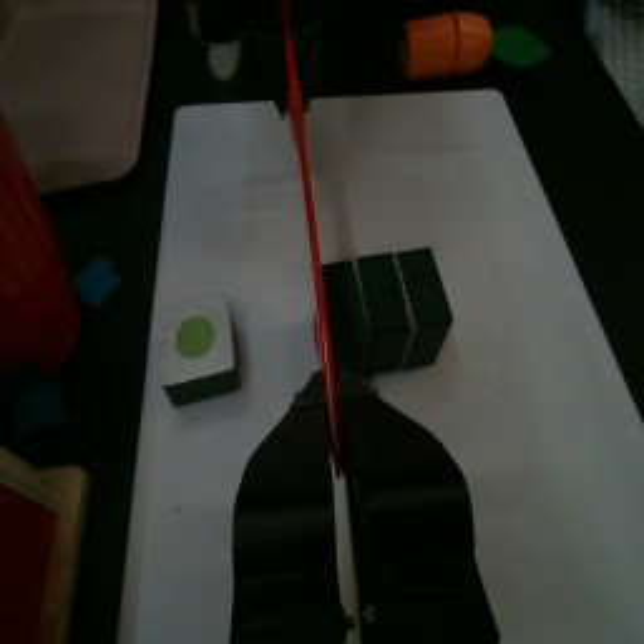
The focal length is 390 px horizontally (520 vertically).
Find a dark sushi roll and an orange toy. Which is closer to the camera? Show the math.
Dark sushi roll: pixel (386, 310), depth: about 17.4 cm
Orange toy: pixel (454, 38), depth: about 29.1 cm
Depths: 17.4 < 29.1
Closer to the camera: dark sushi roll
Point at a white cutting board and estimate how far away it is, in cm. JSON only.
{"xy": [516, 406], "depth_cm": 20.1}
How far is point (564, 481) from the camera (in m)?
0.185
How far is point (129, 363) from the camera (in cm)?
20.7
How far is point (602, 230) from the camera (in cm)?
25.2
